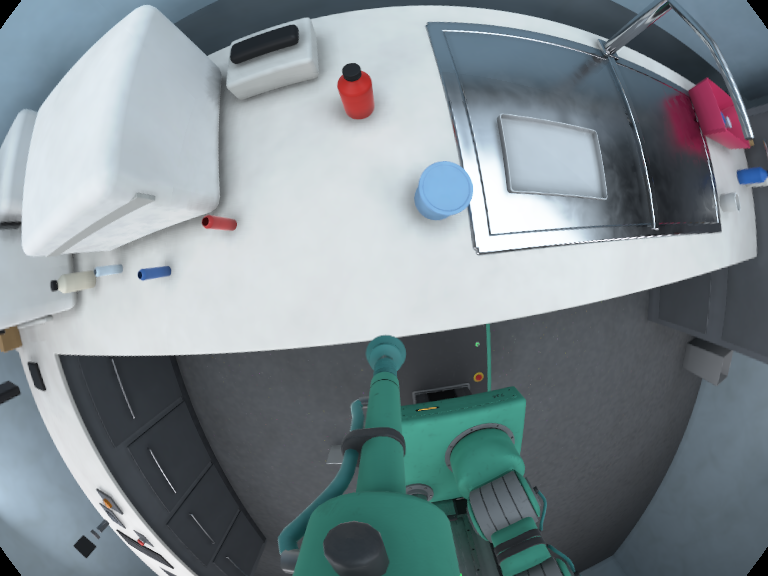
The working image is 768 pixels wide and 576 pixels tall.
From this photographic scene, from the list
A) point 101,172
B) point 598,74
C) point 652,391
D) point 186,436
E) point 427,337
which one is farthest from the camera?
point 652,391

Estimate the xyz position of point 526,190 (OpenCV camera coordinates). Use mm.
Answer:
(270, -185, 460)

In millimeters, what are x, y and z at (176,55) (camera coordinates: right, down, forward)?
(-353, -396, 259)

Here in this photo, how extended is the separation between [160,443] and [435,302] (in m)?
1.85

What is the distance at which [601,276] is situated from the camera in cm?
48.1

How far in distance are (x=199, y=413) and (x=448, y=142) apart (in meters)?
2.17

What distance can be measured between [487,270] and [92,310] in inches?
43.12

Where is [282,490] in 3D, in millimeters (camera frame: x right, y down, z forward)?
(-776, 1548, 1642)

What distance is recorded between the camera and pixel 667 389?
1.49 metres

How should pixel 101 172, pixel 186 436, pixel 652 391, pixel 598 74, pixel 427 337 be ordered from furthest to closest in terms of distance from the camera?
1. pixel 652 391
2. pixel 186 436
3. pixel 427 337
4. pixel 598 74
5. pixel 101 172

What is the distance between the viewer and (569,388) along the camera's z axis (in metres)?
1.48

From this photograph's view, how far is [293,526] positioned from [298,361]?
1.52 metres

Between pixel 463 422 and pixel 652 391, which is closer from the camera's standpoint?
pixel 463 422

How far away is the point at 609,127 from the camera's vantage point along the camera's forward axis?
1.407 feet

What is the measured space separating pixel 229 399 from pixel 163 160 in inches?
66.60

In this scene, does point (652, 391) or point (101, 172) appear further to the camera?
point (652, 391)

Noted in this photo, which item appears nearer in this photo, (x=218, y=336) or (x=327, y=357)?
(x=218, y=336)

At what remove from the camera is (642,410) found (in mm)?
1518

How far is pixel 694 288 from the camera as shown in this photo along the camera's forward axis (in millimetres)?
935

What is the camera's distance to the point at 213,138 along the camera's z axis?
0.42m

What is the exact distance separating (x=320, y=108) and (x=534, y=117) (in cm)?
42.9

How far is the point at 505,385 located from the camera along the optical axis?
4.853 feet

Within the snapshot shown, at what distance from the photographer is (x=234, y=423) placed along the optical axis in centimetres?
156.1
